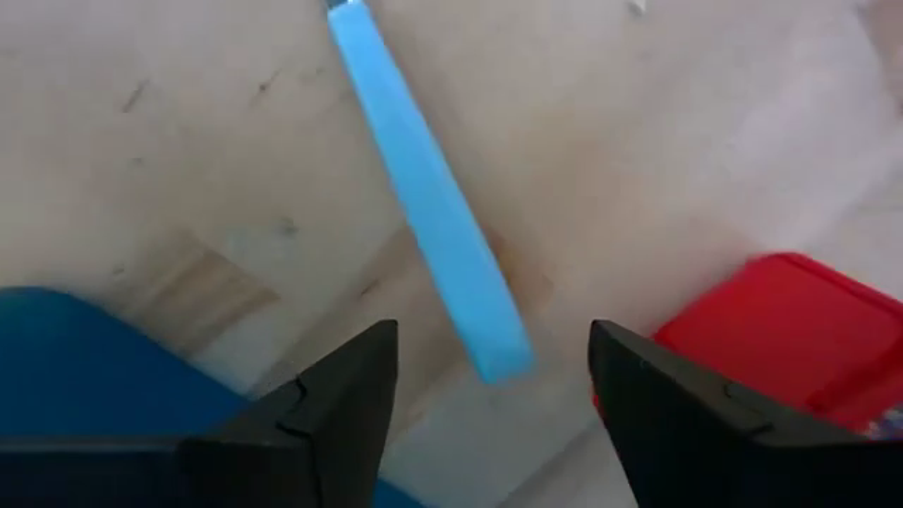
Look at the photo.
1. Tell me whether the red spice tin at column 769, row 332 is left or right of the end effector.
Right.
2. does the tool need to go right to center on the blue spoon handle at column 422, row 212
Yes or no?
No.
